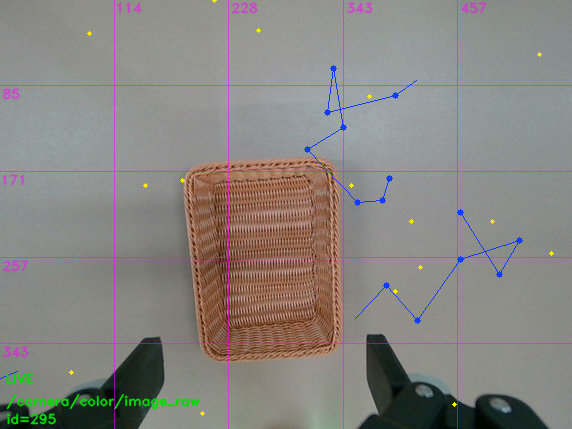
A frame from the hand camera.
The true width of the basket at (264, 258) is 243 mm.
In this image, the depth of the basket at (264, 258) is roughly 625 mm.
